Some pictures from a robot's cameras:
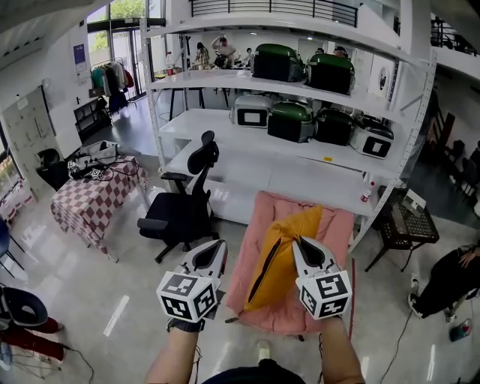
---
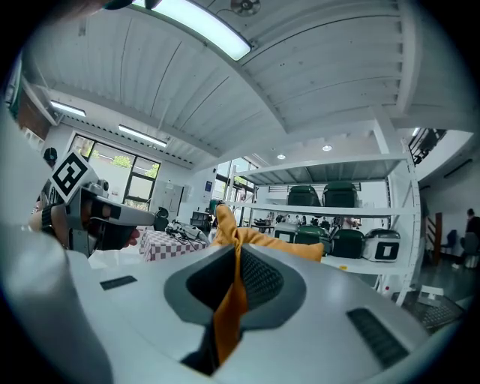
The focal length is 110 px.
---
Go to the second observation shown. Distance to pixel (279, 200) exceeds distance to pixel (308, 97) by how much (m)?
5.59 m.
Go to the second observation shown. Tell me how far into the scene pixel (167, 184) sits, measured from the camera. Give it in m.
3.35 m.
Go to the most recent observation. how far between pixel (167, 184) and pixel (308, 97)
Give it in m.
4.13 m.
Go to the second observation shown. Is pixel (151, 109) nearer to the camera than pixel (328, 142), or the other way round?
Pixel (151, 109).
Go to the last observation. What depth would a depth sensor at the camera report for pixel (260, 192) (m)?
7.20 m.
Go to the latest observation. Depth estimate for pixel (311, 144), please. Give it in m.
4.68 m.
